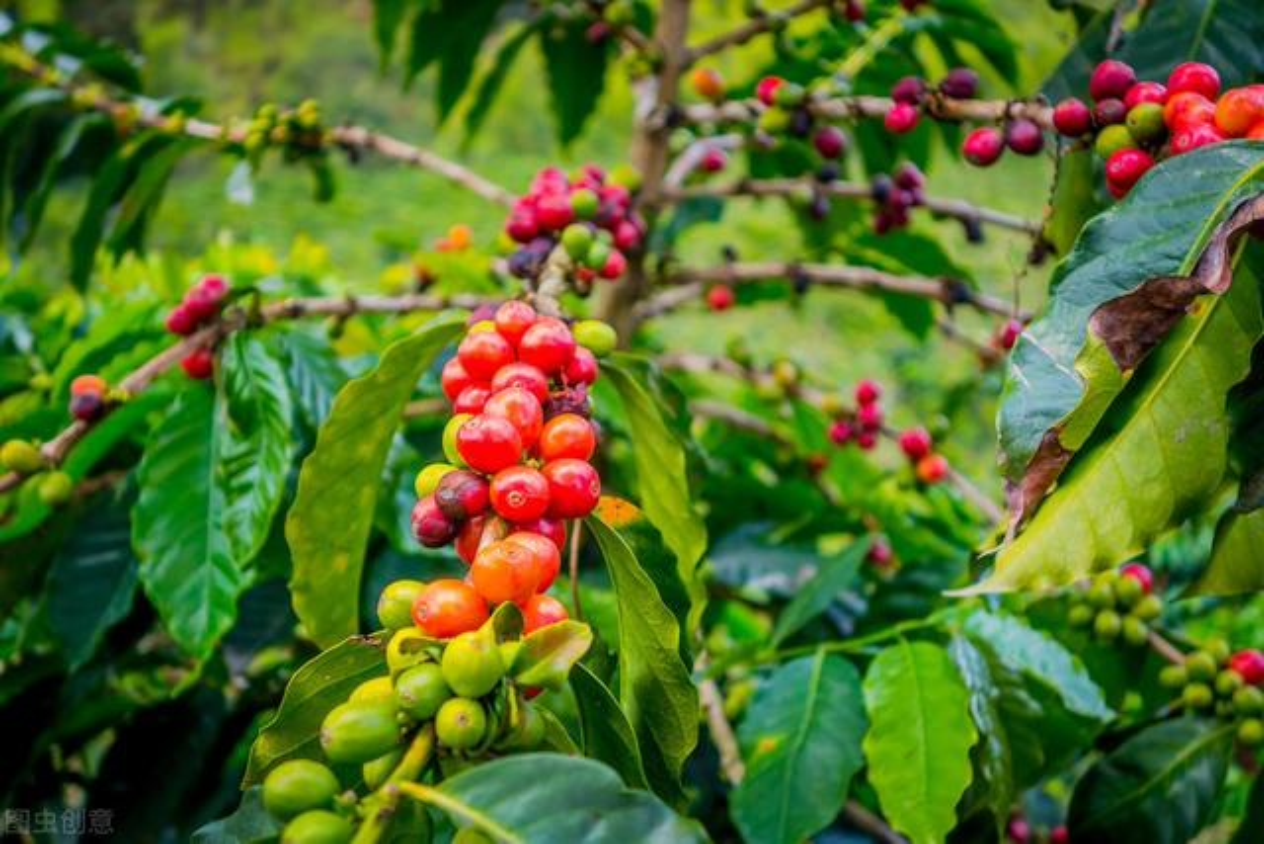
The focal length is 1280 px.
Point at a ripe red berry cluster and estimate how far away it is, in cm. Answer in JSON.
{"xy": [508, 467], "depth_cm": 27.7}
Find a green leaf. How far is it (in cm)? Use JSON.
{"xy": [1142, 453], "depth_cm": 27.8}
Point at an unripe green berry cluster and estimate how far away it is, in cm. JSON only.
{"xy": [1116, 605], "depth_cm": 47.8}
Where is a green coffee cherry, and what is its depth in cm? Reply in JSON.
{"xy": [358, 732], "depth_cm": 23.5}
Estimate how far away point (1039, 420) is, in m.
0.28
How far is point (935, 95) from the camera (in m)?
0.41
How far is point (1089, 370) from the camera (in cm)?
27.2
